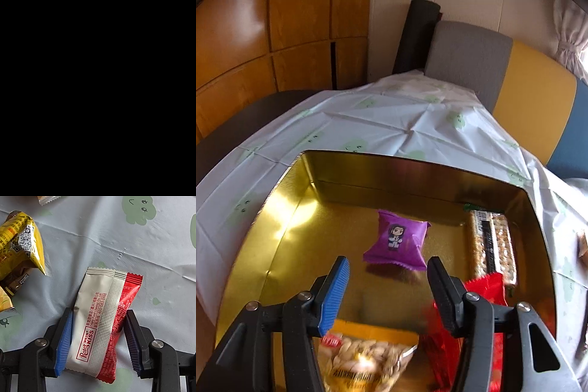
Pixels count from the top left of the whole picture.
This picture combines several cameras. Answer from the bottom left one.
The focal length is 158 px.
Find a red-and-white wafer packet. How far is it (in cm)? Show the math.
Pixel: (103, 323)
Endpoints: (73, 315), (118, 327)
Apparent size = sqrt((118 - 73)^2 + (327 - 315)^2) = 47 px
Actual size ≈ 3.3 cm
Distance = focal length * actual size / apparent size = 158 * 3.3 / 47 = 11.1 cm
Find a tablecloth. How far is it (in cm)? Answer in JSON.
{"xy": [164, 257], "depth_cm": 15.5}
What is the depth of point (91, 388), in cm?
9.9
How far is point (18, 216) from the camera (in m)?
0.11
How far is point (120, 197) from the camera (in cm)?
17.3
